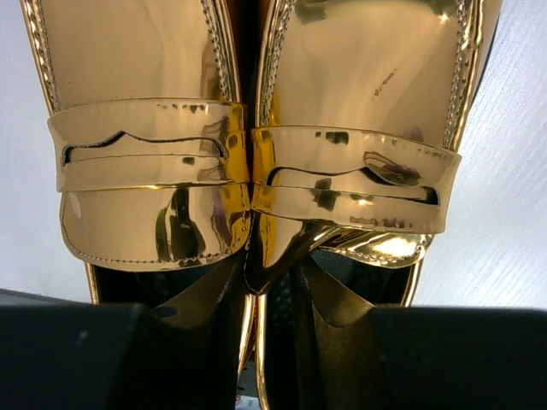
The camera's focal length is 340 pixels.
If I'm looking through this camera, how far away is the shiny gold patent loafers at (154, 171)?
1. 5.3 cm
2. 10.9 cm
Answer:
2
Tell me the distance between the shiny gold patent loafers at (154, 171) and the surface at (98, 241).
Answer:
3.2 cm
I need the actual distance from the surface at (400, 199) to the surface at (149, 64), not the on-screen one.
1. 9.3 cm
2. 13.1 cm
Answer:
1
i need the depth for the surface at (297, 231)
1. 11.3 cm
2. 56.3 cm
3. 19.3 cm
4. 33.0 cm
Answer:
1
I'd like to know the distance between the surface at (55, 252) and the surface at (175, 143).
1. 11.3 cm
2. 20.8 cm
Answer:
2
